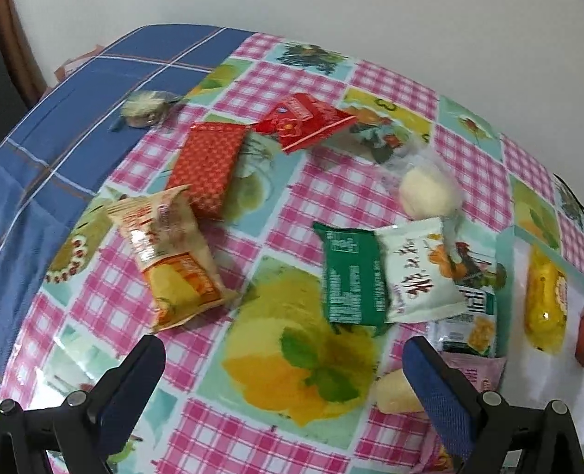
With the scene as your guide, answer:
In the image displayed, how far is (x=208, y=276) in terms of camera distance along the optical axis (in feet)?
0.57

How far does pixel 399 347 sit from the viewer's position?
194mm

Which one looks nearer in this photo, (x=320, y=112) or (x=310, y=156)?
(x=320, y=112)

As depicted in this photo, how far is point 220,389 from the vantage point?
0.547 feet

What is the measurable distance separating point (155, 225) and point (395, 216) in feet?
0.65

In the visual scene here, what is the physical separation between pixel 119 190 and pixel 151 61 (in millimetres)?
258

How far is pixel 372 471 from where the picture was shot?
0.15 metres

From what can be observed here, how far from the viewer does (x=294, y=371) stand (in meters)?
0.18

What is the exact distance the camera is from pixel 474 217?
25.9cm

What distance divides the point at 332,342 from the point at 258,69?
33.3cm

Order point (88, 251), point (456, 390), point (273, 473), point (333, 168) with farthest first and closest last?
point (333, 168) → point (88, 251) → point (273, 473) → point (456, 390)

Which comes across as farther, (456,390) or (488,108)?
(488,108)

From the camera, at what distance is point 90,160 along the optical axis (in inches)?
9.44

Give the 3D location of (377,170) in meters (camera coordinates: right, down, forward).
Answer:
(0.084, -0.066, 0.267)

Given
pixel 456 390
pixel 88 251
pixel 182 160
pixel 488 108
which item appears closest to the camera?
pixel 456 390

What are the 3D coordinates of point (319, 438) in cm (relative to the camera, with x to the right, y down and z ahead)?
(2.0, 13.6, 15.7)

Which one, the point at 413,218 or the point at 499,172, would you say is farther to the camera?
the point at 499,172

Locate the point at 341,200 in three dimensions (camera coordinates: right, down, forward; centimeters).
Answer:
(4.3, -3.3, 24.7)

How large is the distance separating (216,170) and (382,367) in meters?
0.21

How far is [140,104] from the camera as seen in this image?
254mm

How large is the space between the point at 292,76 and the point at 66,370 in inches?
15.45

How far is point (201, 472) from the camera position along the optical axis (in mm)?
135

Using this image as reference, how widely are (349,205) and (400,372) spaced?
144 mm
